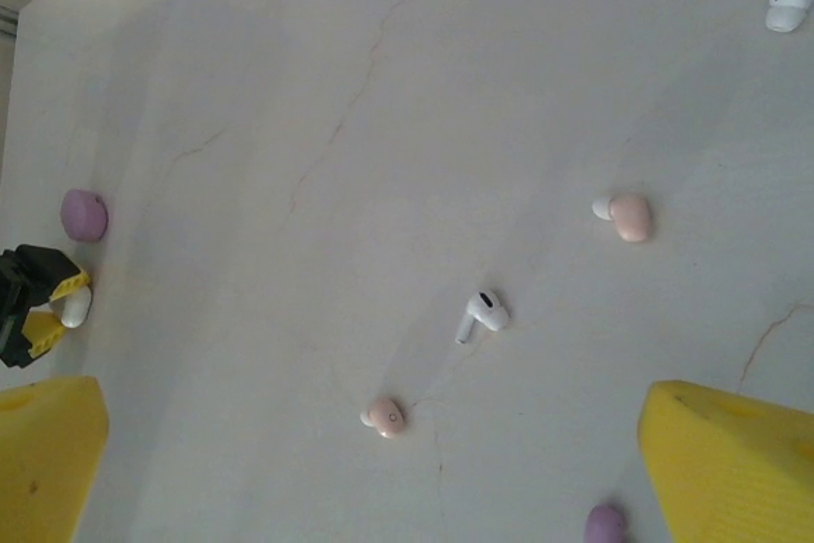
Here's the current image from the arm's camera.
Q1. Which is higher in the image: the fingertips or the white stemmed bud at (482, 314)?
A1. The white stemmed bud at (482, 314) is higher in the image.

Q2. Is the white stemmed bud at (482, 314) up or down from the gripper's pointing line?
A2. To aim directly at the white stemmed bud at (482, 314), the end effector must shift, in its own frame, down.

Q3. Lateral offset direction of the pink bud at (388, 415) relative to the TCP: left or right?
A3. Right!

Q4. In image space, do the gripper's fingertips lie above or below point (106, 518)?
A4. In the photo, the gripper's fingertips are above point (106, 518).

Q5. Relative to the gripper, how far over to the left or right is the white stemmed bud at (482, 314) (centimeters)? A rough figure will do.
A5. 6 cm to the right to line up with the white stemmed bud at (482, 314).

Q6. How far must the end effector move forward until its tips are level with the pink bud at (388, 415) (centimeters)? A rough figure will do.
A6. Roughly 15 cm.

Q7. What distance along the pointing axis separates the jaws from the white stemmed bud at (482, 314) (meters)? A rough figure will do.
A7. About 0.16 m along the axis.

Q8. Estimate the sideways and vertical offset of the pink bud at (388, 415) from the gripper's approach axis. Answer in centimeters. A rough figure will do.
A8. Aligning the claw with the pink bud at (388, 415) in the gripper frame takes 1 cm to the right and 17 cm down.

